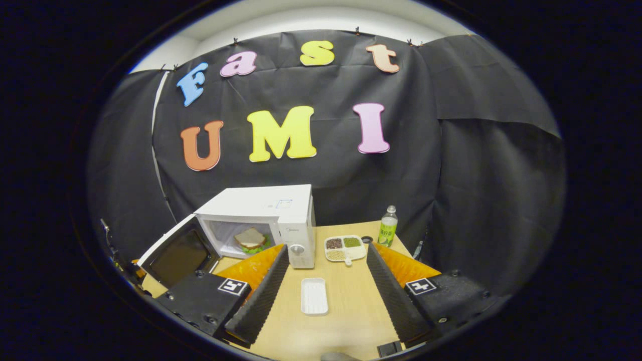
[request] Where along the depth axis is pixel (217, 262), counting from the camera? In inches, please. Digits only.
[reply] 18.5
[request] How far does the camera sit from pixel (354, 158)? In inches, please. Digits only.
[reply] 31.3
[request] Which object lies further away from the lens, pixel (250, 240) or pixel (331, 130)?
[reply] pixel (331, 130)
